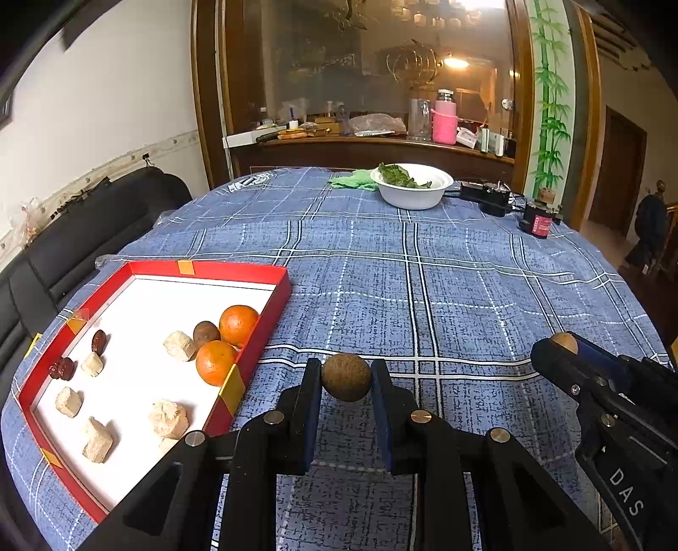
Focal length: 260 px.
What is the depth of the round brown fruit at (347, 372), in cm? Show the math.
Physical size ≈ 2.1 cm
Edges: (344, 401), (349, 353)
Apparent size = sqrt((349 - 344)^2 + (401 - 353)^2) = 48 px
Distance from the camera = focal length * physical size / apparent size = 260 * 2.1 / 48 = 11.4 cm
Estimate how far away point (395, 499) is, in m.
0.111
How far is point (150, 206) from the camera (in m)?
0.949
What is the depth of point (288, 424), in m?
0.075
